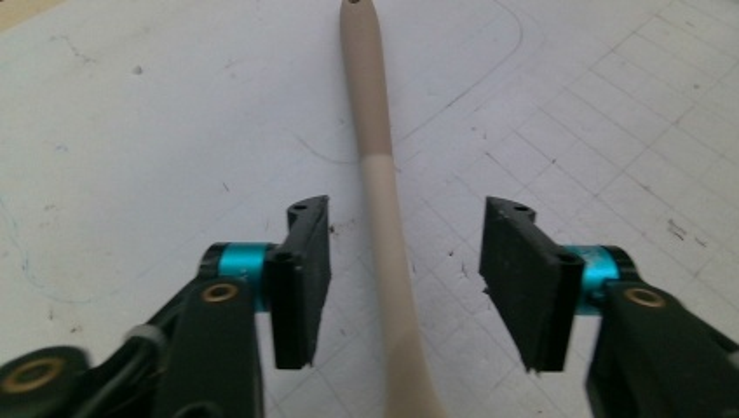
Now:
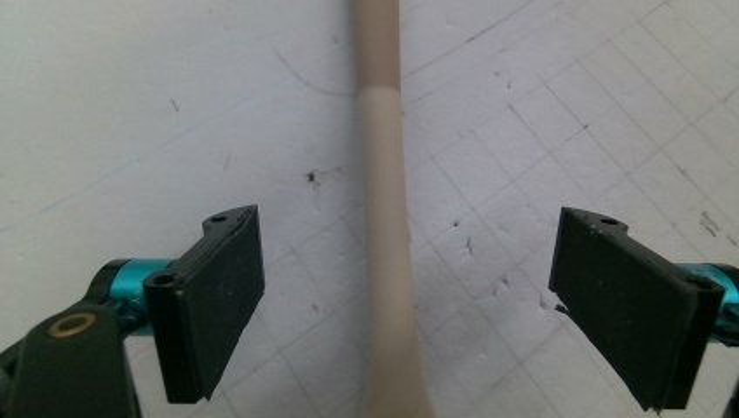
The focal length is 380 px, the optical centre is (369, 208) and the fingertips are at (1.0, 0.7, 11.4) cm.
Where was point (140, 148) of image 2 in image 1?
[203, 222]
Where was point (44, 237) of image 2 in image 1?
[140, 296]
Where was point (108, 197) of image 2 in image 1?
[183, 261]
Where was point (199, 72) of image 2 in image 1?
[242, 160]
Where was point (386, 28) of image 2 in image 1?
[378, 107]
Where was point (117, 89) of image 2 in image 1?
[184, 181]
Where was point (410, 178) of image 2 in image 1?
[409, 221]
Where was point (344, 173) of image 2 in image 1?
[356, 223]
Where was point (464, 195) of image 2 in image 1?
[455, 230]
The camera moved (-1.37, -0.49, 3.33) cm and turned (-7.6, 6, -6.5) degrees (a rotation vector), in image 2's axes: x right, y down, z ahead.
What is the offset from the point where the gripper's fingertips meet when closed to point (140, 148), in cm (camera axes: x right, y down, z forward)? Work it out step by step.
Match in image 1: (203, 222)
Lens distortion: small
Without the rotation = (203, 222) rotated by (7.6, -6, 6.5) degrees = (154, 148)
Shift in x = 154 - 140 = 14 px
Pixels from centre = 154 - 369 = -215 px
Depth = (focal length * move right - pixels from centre * move ahead) / shift = (380 * (-1.37) - (-215) * 3.33) / 14 = (-520.6 - (-715.95)) / 14 = 195.35 / 14 = 14.0 cm
Right of the camera = (x - centre x) * depth / focal length = (140 - 369) * 14.0 / 380 = -8.4 cm
Down from the camera = (y - centre y) * depth / focal length = (148 - 208) * 14.0 / 380 = -2.2 cm
Offset = (right, down, depth) - fingertips = (-8.4, -2.2, 14.0) - (1.0, 0.7, 11.4) = (-9.4, -2.9, 2.6) cm
Between the fingers? no
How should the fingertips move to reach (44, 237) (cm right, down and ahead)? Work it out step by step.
Match in image 1: (140, 296)
Lens distortion: small
Without the rotation = (140, 296) rotated by (7.6, -6, 6.5) degrees = (80, 219)
Shift in x = 80 - 44 = 36 px
Pixels from centre = 80 - 369 = -289 px
Depth = (focal length * move right - pixels from centre * move ahead) / shift = (380 * (-1.37) - (-289) * 3.33) / 36 = (-520.6 - (-962.37)) / 36 = 441.77 / 36 = 12.3 cm
Right of the camera ≈ -10.7 cm
Down from the camera ≈ 1.0 cm
Offset = (right, down, depth) - fingertips = (-10.7, 1.0, 12.3) - (1.0, 0.7, 11.4) = (-11.7, 0.3, 0.9) cm
Between the fingers? no
